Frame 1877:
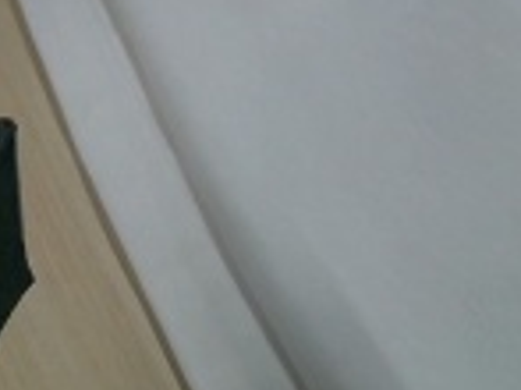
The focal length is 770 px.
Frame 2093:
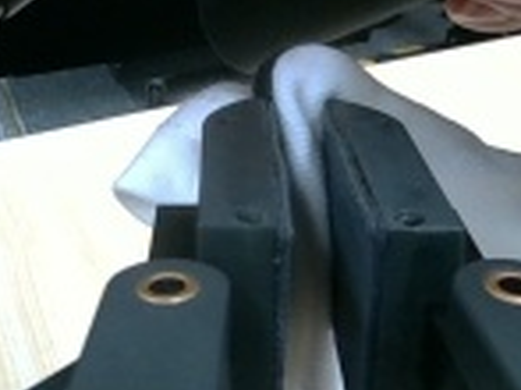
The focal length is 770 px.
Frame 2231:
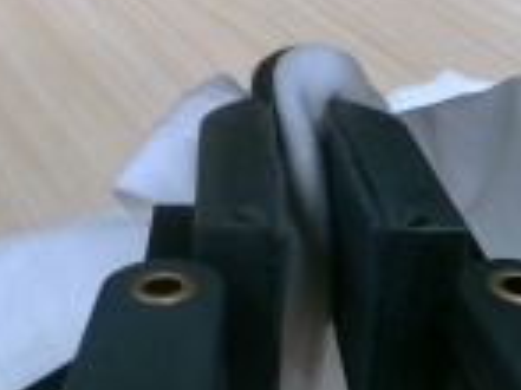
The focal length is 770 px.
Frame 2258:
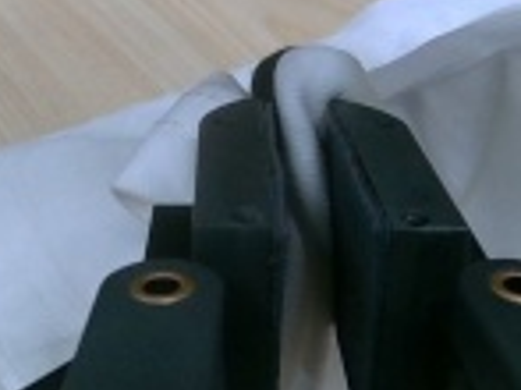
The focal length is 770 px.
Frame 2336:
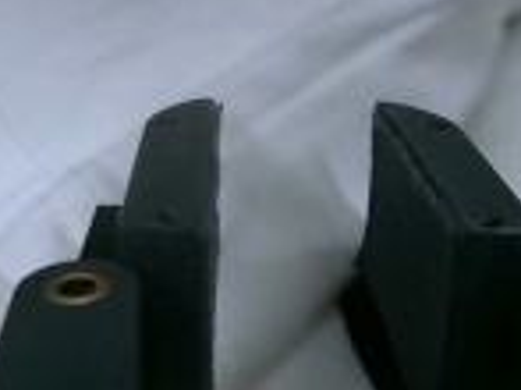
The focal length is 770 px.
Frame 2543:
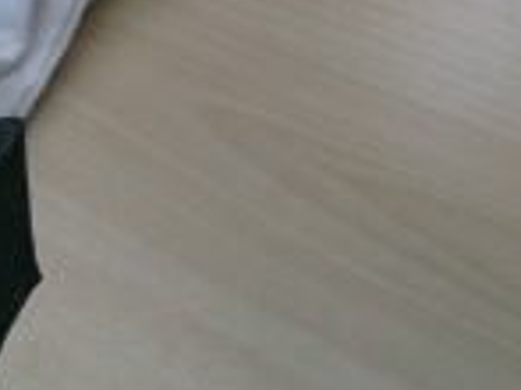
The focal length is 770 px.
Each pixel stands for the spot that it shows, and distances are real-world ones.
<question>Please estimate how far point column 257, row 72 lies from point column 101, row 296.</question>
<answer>95 millimetres</answer>
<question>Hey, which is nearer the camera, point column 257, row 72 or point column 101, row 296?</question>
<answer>Point column 101, row 296</answer>
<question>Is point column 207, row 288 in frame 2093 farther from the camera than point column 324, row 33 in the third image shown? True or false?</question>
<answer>False</answer>
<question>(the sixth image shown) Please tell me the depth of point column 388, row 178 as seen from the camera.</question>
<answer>233 millimetres</answer>
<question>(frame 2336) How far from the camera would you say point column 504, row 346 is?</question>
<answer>77 millimetres</answer>
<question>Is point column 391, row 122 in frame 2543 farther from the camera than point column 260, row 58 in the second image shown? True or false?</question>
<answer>True</answer>
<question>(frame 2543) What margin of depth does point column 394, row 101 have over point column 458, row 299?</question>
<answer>42 millimetres</answer>
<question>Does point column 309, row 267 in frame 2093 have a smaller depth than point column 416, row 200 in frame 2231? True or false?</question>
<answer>False</answer>
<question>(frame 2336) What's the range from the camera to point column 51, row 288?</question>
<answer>69 millimetres</answer>
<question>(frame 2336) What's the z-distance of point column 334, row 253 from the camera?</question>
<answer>110 millimetres</answer>
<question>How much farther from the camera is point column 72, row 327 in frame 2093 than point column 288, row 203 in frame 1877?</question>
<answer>151 millimetres</answer>
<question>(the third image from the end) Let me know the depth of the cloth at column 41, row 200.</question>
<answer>205 millimetres</answer>
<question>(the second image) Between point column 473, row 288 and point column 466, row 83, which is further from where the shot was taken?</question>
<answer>Point column 466, row 83</answer>
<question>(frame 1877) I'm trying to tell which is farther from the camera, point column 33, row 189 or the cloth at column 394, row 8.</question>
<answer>The cloth at column 394, row 8</answer>
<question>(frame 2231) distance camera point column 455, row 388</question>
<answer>75 millimetres</answer>
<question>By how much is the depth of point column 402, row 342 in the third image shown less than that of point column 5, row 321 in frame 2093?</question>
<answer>247 millimetres</answer>
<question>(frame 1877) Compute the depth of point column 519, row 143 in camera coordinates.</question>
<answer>188 millimetres</answer>
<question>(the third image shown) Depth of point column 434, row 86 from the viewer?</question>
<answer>295 millimetres</answer>
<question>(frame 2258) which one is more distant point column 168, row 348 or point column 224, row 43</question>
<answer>Point column 224, row 43</answer>
